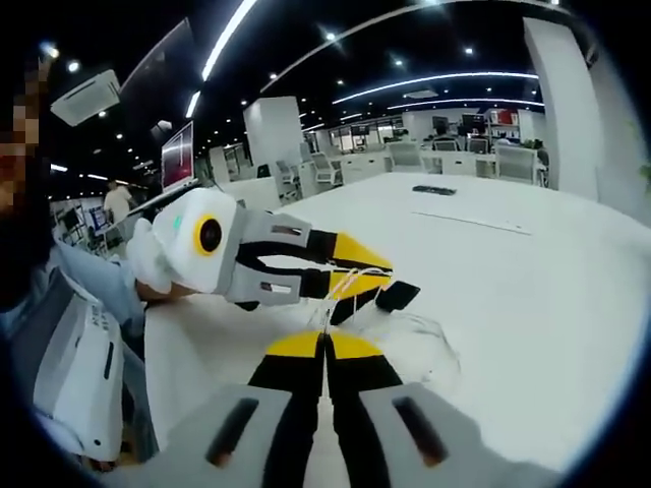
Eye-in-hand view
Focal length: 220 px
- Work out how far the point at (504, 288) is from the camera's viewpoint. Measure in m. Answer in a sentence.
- It's about 0.180 m away.
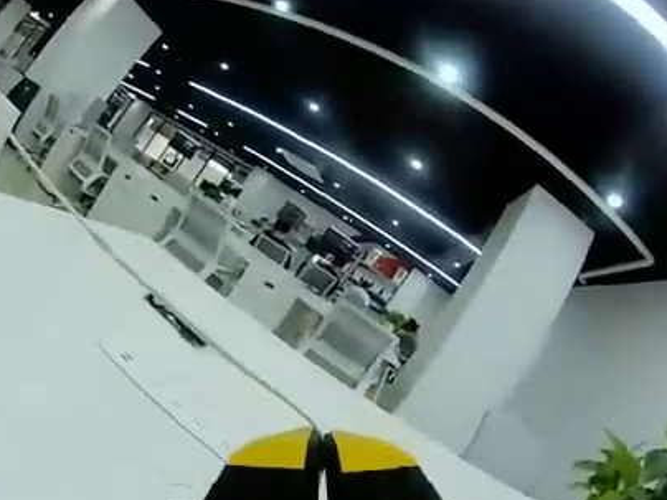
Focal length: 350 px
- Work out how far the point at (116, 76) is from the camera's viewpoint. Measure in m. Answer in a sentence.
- It's about 3.832 m away.
